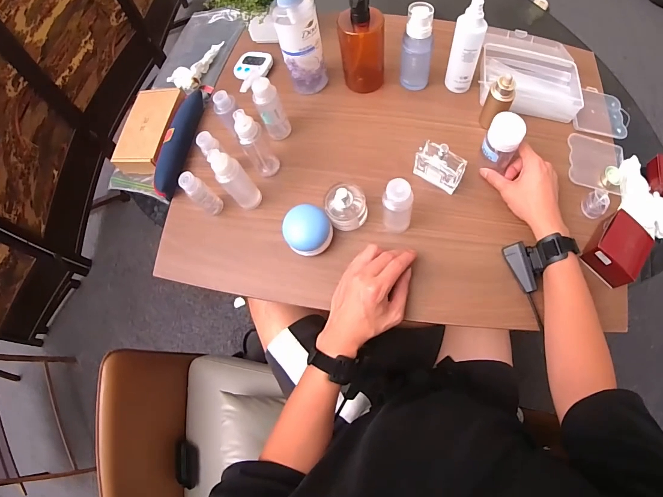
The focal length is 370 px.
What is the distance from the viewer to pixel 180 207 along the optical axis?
58.2 centimetres

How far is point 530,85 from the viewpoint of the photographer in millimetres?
514

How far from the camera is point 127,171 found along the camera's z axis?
2.152ft

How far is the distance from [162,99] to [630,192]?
86.2 cm

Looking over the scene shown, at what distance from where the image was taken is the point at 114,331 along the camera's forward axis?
1.231 metres

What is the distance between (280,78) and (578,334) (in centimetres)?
62.1

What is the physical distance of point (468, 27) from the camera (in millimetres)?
427

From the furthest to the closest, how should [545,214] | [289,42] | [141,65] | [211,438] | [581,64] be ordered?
[141,65] > [211,438] > [581,64] > [289,42] > [545,214]

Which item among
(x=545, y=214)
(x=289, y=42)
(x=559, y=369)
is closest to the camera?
(x=559, y=369)

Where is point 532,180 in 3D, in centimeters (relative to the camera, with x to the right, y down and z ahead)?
(26.2, -8.9, 43.1)

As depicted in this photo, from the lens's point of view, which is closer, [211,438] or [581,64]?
[581,64]

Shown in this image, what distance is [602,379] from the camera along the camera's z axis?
33.8 centimetres

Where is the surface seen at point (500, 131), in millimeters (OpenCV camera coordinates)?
(219, -155, 436)

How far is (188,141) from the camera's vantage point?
0.595 metres

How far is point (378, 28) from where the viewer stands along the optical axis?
46.8 cm

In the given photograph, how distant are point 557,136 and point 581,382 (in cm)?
40.8

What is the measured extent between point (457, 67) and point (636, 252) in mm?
391

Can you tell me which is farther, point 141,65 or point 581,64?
point 141,65

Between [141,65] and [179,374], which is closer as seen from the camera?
[179,374]

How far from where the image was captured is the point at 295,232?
48.4 cm

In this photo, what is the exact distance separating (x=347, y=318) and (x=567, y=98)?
0.495 meters

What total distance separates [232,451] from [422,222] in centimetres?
52.7

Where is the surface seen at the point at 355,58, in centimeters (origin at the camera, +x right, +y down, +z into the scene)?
(2.7, -30.3, 53.9)
